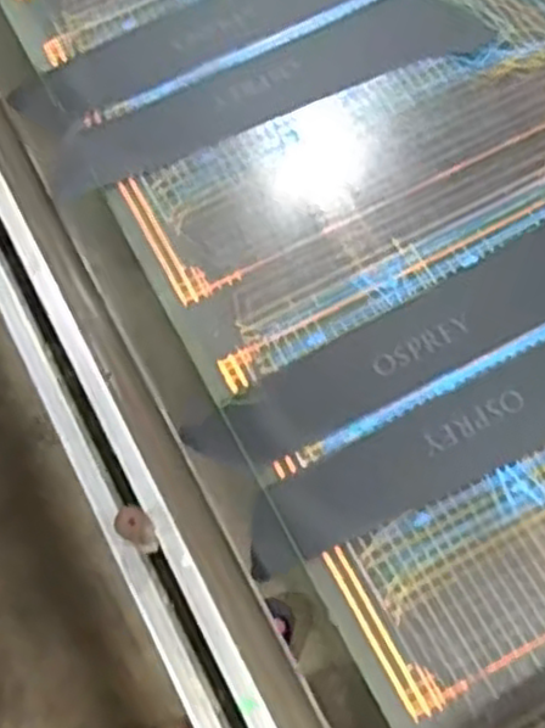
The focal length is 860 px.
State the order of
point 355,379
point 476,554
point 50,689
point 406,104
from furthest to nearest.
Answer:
point 50,689, point 406,104, point 355,379, point 476,554

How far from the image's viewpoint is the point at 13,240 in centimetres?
77.7

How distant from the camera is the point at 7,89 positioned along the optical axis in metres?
0.89

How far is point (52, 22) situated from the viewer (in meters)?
0.94

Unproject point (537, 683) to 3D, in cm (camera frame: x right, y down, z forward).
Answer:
(19.5, 23.6, 60.2)

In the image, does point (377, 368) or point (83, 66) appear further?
point (83, 66)

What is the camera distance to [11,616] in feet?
4.62

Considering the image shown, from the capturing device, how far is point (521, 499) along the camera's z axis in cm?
65.9

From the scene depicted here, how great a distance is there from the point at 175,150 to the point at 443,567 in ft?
1.52

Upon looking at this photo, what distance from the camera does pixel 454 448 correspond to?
26.78 inches

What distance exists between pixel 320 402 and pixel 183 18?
0.46 metres

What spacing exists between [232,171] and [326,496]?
33.0 cm

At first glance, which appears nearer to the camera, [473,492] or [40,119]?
[473,492]

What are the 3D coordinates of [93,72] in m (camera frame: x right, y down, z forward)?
(-0.175, -0.285, 0.895)

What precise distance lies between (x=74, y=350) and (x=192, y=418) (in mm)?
115

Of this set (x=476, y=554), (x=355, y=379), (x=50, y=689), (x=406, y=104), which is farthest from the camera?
(x=50, y=689)

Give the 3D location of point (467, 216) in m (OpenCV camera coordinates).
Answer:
(0.176, -0.132, 0.774)

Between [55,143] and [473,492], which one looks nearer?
[473,492]

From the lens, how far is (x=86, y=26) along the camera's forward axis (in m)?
0.93

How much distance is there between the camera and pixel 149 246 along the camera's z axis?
78.3 cm

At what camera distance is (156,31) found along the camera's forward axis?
3.031ft

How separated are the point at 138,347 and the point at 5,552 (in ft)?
2.81

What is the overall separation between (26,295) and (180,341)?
0.448 ft
